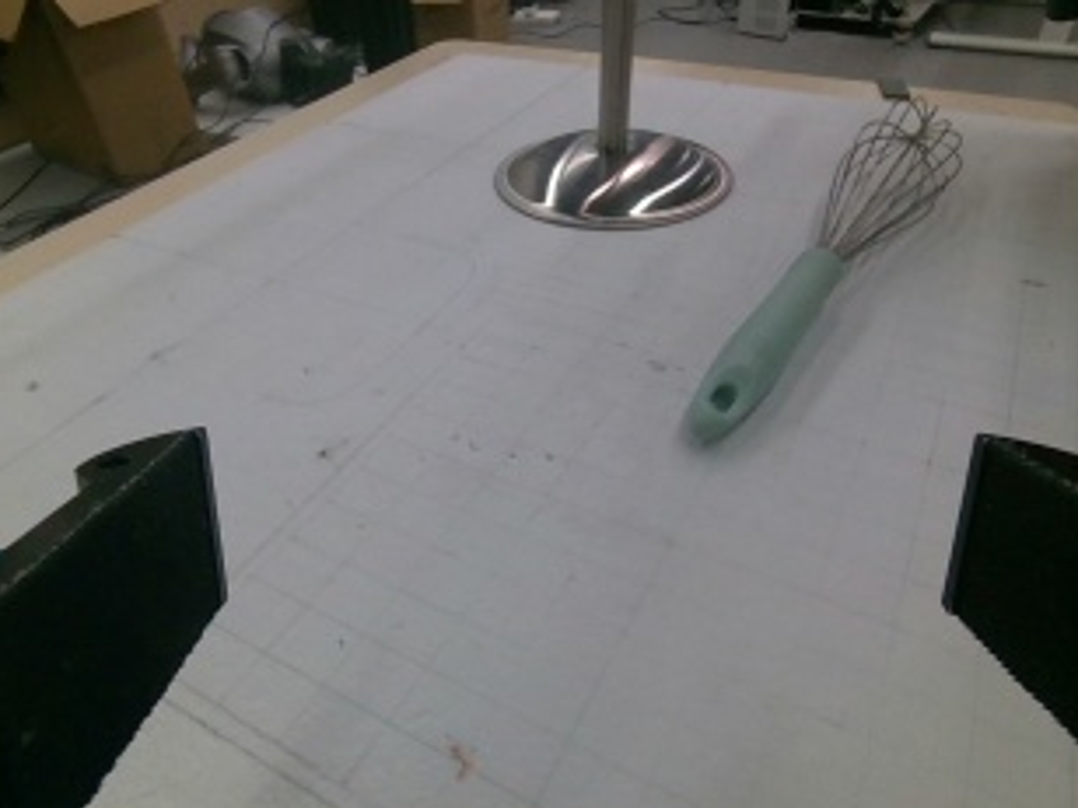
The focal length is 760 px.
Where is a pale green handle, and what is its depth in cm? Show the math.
Position in the image: (757, 351)
Edge pixels: (738, 328), (786, 358)
Apparent size = sqrt((786 - 738)**2 + (358 - 328)**2) = 57 px
True size ~ 2.3 cm
Distance = focal length * true size / apparent size = 760 * 2.3 / 57 = 30.7 cm
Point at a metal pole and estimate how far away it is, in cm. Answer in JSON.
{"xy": [617, 96], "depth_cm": 45.1}
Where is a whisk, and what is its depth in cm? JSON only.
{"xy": [901, 162], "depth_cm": 48.8}
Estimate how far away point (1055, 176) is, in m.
0.463
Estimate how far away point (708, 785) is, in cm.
19.9
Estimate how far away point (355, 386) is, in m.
0.335
